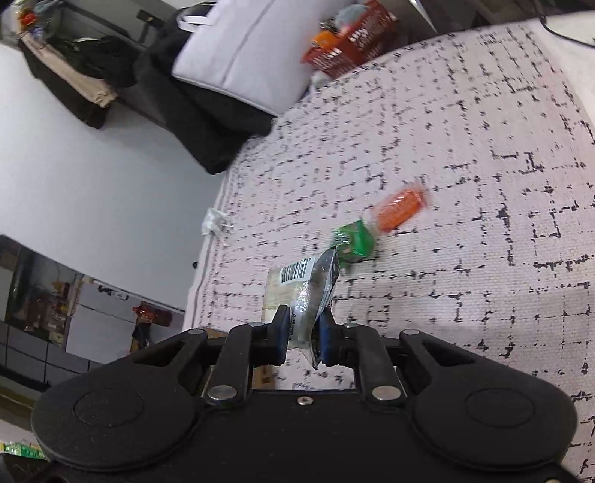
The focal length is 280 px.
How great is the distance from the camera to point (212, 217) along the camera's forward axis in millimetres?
538

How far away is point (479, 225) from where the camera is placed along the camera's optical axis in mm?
190

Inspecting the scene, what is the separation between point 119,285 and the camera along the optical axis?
1.21m

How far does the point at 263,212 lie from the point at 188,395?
0.41 m

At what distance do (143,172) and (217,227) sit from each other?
109.8cm

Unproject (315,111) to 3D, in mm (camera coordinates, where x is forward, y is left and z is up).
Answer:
(438, -30, 220)

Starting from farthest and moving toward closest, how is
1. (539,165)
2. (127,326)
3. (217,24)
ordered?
(127,326), (217,24), (539,165)

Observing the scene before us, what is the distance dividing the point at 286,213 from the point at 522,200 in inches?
11.92

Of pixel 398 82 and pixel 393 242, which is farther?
pixel 398 82

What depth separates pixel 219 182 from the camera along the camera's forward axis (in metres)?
1.64

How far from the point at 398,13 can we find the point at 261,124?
359 millimetres

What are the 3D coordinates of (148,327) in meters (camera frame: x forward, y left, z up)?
(2.092, 1.288, -0.733)

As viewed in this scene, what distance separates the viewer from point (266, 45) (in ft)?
1.51

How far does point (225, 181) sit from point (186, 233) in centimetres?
97.5

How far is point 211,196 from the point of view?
5.276ft

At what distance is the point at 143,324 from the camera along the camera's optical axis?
6.928 ft

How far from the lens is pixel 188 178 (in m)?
1.51

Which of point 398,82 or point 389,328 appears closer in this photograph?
point 389,328

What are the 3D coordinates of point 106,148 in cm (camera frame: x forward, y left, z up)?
(117.6, 102.3, 50.0)

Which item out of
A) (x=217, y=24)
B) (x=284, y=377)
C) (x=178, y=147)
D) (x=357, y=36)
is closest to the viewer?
(x=284, y=377)

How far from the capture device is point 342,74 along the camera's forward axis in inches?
17.23

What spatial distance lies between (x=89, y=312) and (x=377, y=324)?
263.5cm

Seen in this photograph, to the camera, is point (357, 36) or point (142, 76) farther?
point (142, 76)
